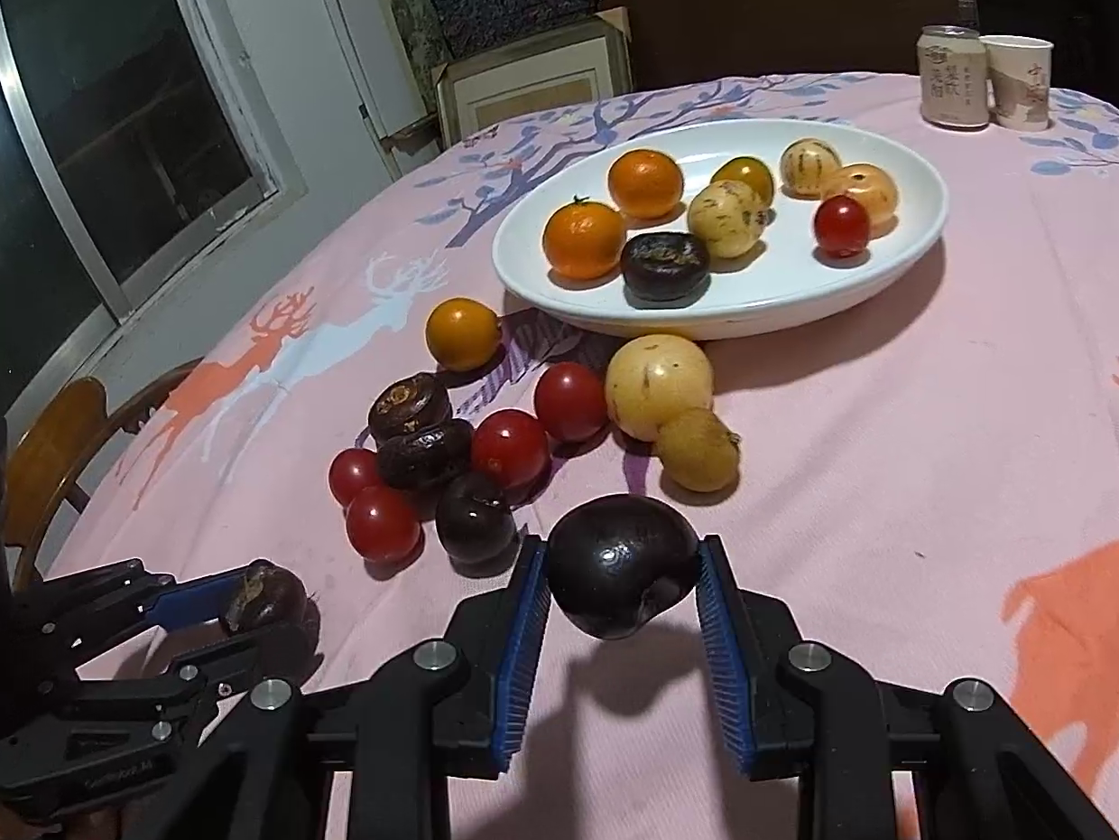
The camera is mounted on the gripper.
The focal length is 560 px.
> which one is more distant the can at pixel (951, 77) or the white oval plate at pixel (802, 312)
can
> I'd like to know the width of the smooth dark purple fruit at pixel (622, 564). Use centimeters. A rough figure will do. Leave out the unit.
3
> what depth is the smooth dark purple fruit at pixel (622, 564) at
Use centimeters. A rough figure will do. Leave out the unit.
11
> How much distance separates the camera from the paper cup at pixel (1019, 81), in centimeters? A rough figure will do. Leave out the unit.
33
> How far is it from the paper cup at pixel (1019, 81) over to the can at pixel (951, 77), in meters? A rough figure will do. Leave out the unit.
0.07
